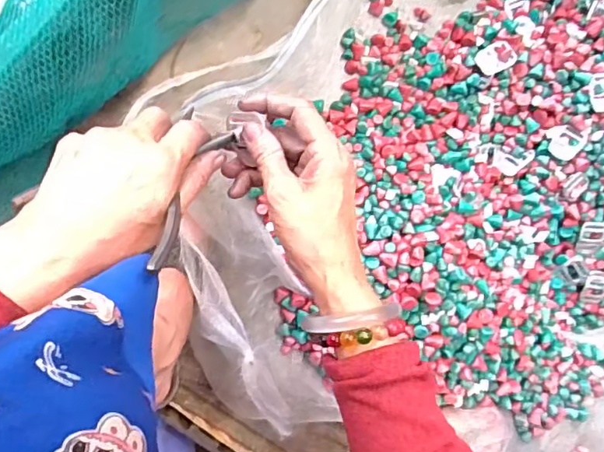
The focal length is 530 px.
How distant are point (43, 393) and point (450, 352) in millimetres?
426

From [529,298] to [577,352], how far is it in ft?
0.343

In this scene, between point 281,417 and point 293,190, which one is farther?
point 281,417

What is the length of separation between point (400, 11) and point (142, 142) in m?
0.373

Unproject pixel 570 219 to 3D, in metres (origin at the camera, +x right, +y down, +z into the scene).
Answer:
(0.286, -0.007, 0.561)

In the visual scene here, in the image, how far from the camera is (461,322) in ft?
1.689

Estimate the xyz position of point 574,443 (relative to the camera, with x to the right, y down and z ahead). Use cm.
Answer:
(31.3, 24.9, 60.7)

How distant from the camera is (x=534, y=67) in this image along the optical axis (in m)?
0.546

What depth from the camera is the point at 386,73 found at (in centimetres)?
55.7

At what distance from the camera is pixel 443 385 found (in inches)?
21.41

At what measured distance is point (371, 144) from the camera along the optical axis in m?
0.538

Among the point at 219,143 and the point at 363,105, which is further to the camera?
the point at 363,105

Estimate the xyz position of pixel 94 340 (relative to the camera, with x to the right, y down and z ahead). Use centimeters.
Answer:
(-9.1, 5.0, 23.5)

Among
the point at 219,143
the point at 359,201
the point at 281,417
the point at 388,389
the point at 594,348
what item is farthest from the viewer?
the point at 594,348

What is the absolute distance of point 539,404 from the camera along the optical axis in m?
0.581

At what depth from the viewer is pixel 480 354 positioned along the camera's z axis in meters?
0.534

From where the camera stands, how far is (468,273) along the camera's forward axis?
532 millimetres

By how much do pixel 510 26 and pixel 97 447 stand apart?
56.1 cm

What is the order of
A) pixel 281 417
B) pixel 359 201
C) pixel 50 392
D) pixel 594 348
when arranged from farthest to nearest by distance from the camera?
pixel 594 348 → pixel 359 201 → pixel 281 417 → pixel 50 392

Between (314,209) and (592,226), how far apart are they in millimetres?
397

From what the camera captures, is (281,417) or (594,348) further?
(594,348)

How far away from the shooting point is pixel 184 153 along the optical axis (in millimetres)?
309

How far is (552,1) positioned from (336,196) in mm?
411
